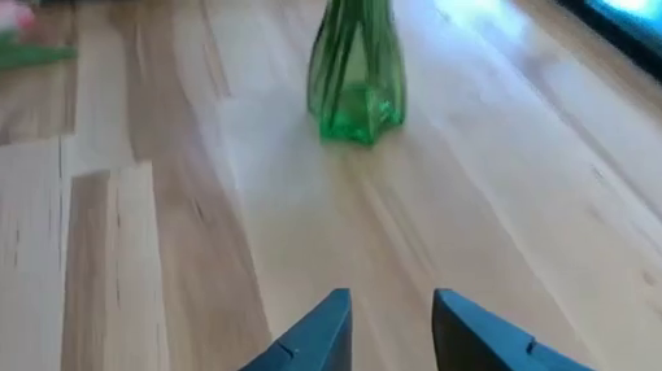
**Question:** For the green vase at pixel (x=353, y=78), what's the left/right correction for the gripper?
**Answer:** 14 millimetres left.

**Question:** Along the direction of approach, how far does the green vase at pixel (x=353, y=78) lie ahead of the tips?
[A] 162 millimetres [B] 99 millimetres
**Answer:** A

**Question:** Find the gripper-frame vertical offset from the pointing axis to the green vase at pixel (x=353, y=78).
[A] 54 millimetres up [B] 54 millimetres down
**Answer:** A

